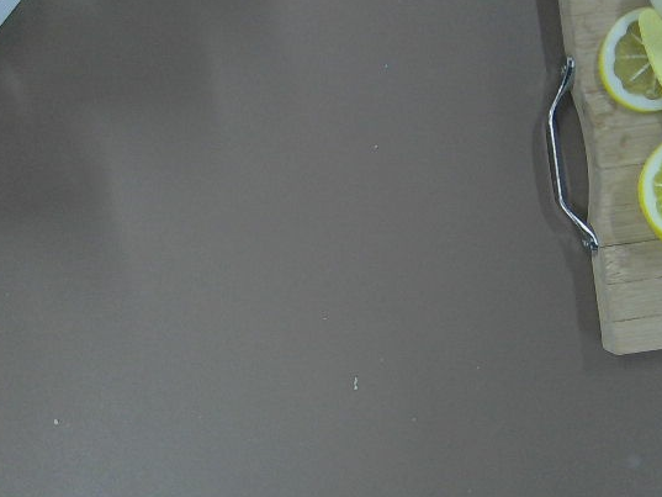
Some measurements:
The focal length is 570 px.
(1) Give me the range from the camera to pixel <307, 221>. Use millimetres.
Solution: Approximately 350 millimetres.
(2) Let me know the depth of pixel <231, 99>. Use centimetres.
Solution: Maybe 34.9 centimetres.
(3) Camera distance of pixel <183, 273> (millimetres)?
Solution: 353 millimetres or so.
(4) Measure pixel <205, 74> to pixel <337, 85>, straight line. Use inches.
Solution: That's roughly 3.1 inches.
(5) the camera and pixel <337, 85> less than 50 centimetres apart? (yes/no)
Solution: yes
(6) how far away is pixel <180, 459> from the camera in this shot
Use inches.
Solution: It's about 14.0 inches away.
